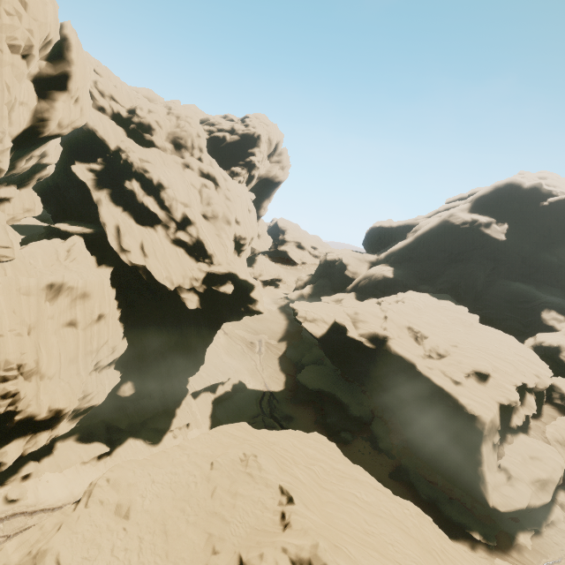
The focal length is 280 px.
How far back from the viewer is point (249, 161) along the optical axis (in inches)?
2450

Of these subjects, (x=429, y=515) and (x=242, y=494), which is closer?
(x=242, y=494)

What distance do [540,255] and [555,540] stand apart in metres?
53.1

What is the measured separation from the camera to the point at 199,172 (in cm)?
4534

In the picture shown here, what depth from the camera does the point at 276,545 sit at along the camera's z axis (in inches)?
542

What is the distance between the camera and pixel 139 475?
730 inches

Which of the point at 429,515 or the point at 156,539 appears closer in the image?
the point at 156,539

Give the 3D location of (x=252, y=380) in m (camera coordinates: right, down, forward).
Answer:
(-5.83, 19.39, 55.66)

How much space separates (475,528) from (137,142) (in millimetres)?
64074

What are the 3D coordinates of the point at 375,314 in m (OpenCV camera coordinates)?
(14.71, 5.09, 44.62)

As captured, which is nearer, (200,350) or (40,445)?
(40,445)

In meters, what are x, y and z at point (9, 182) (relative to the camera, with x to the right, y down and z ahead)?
(-28.79, -10.56, 29.77)

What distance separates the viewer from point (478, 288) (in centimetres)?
5903

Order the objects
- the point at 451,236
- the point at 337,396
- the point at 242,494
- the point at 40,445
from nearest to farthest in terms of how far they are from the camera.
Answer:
the point at 242,494 < the point at 40,445 < the point at 337,396 < the point at 451,236

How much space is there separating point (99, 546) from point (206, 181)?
1659 inches

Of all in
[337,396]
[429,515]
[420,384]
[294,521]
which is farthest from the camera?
[337,396]

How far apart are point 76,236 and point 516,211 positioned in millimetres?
85740

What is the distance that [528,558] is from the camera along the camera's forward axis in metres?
26.0

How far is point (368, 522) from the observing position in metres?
17.8

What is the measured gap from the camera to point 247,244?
4941cm

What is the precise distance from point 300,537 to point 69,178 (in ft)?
154

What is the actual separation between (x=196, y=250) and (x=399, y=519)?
34.9 metres

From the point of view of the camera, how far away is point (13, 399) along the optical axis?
20094mm
